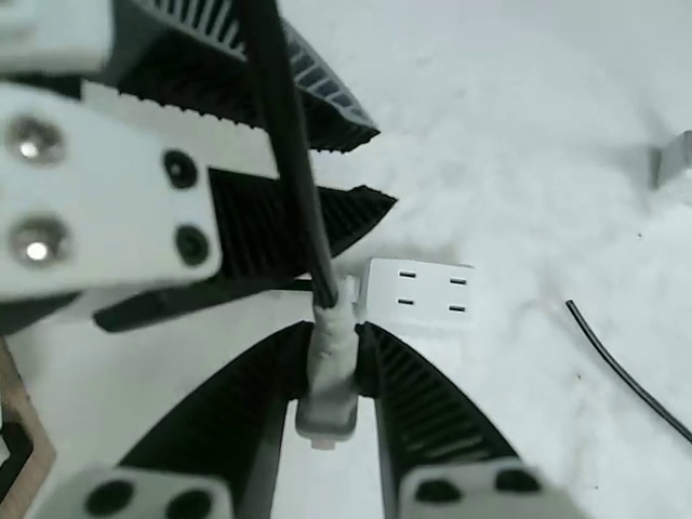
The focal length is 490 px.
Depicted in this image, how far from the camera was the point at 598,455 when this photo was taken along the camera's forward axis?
0.20 metres

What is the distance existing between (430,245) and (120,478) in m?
0.18

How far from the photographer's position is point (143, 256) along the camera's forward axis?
0.217ft

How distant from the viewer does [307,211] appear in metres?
0.08

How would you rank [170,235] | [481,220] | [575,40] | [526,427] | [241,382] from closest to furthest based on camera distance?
[170,235], [241,382], [526,427], [481,220], [575,40]

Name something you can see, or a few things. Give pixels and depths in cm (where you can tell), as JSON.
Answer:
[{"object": "white plug", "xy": [330, 373], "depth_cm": 11.8}, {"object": "small white outlet socket", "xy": [416, 302], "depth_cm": 21.8}, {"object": "black cord", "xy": [287, 142]}]

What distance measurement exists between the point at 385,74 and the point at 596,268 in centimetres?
14.5

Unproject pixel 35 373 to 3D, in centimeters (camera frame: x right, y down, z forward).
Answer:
(-12.2, 4.9, 19.8)

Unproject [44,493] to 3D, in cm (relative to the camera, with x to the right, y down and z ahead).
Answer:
(-11.1, 9.1, 18.4)

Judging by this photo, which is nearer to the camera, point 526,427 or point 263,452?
point 263,452

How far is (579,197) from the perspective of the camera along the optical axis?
245mm

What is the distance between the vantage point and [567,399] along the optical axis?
0.21 meters

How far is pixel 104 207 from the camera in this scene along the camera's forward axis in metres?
0.06

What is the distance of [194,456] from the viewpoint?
3.18 inches

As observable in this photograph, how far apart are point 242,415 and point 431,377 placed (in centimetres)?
4.0

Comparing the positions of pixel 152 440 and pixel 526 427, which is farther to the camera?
pixel 526 427

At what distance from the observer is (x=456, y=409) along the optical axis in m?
0.09

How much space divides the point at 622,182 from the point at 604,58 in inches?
3.09
